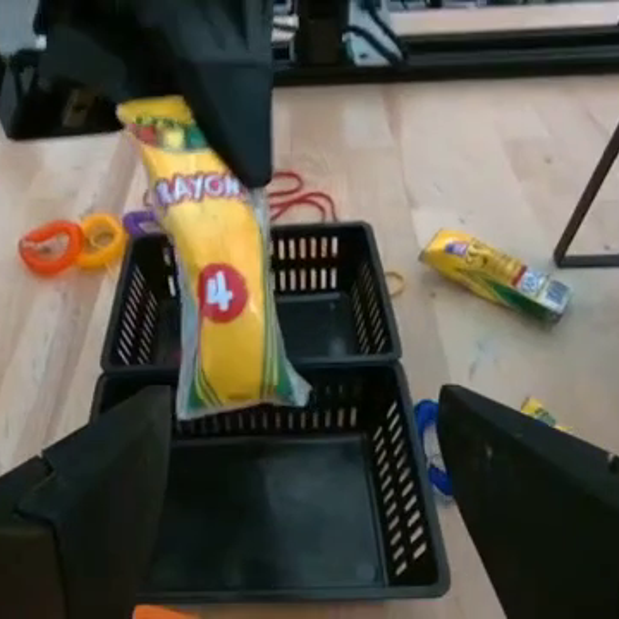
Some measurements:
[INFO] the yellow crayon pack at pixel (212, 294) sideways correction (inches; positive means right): -0.8
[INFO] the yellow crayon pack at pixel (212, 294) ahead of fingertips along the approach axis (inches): 1.7
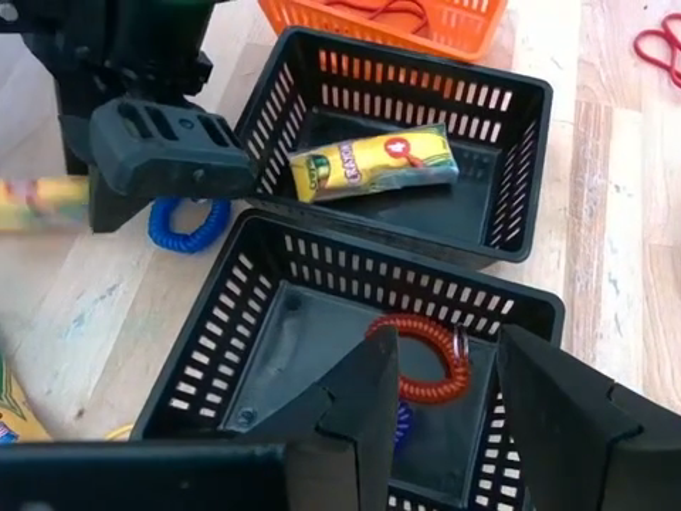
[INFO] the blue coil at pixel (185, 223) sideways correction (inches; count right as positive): -5.5
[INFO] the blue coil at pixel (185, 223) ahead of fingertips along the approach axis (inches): 6.4
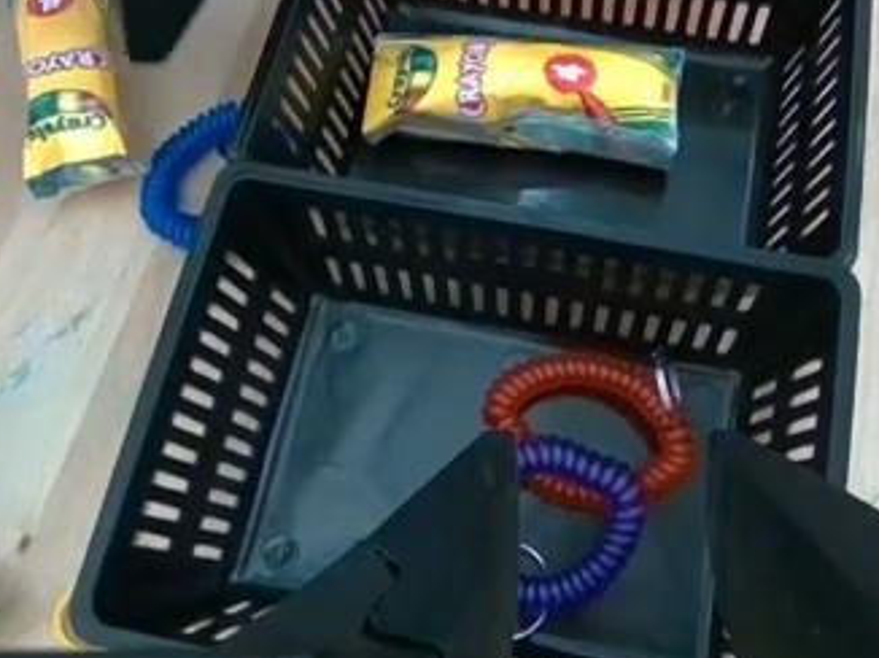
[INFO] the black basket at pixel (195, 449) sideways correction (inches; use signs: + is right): -3.5
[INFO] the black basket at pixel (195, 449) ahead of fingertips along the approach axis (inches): 3.5
